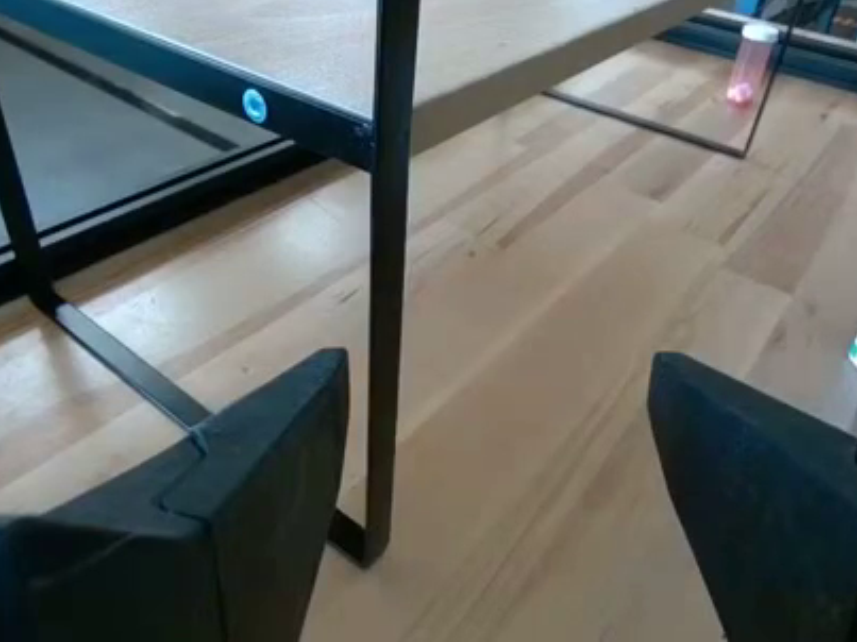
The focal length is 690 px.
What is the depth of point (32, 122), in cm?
227.7
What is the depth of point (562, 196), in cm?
41.6
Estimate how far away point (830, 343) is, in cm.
32.0
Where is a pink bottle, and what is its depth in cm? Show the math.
Location: (755, 35)
Edges: (741, 104), (763, 24)
Size in pixels = √((763 - 741)² + (104 - 24)²) = 83 px
True size ≈ 6.6 cm
Distance from the camera = focal length × true size / size in pixels = 690 × 6.6 / 83 = 54.9 cm
